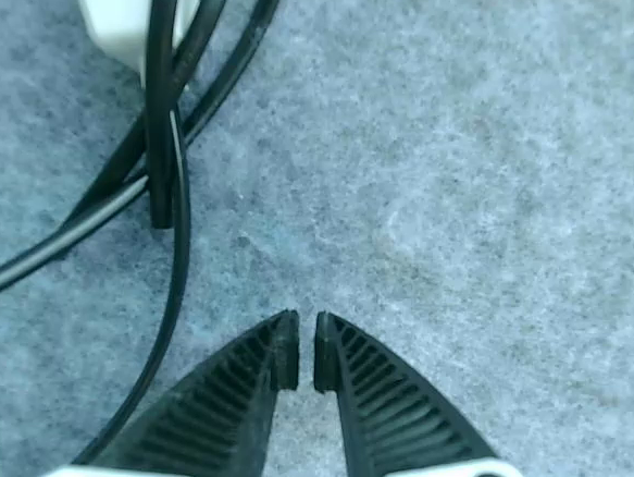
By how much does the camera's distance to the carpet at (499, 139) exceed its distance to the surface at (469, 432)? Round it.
roughly 5 cm
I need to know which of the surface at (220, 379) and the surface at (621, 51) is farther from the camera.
the surface at (621, 51)
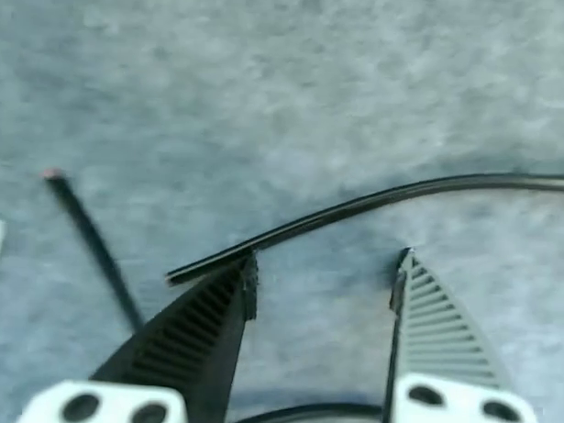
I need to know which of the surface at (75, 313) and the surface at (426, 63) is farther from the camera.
the surface at (75, 313)
